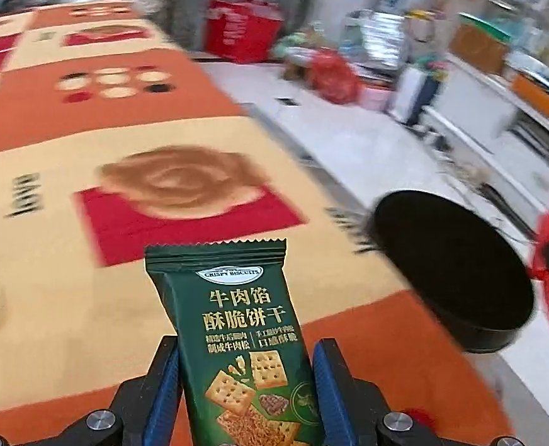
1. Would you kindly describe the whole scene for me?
A gripper with blue and black fingers is at a dark green packet with Chinese writing and pictures of crackers on it. Behind it is a surface covered in orange, cream and red patterned fabric, with a round black container to the right. The blurry background shows a pale floor, some bags and a cluttered white shelf.
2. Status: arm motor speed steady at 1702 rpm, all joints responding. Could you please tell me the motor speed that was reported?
1702 rpm
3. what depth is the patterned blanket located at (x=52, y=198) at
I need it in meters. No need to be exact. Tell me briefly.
0.27 m, roughly.
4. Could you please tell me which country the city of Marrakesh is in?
Morocco
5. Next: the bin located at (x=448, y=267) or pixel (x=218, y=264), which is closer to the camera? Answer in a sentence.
Pixel (x=218, y=264) is nearer the lens.
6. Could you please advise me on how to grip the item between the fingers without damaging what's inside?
Hold it gently, without squeezing.
